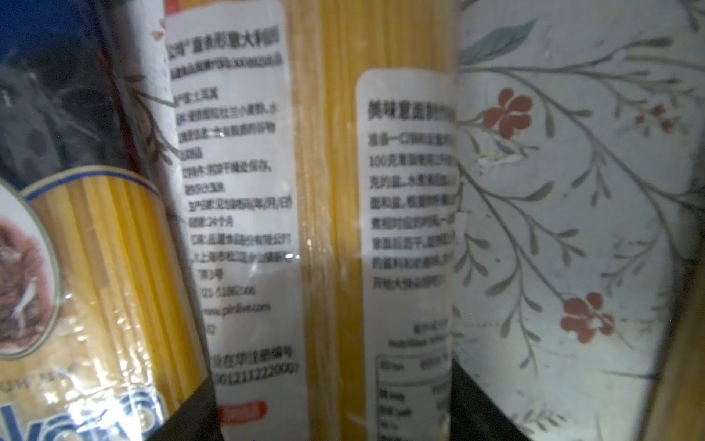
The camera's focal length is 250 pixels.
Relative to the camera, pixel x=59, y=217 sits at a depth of 76 millimetres.
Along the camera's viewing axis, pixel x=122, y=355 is 82 millimetres out.
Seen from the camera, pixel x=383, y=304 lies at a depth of 61 millimetres.
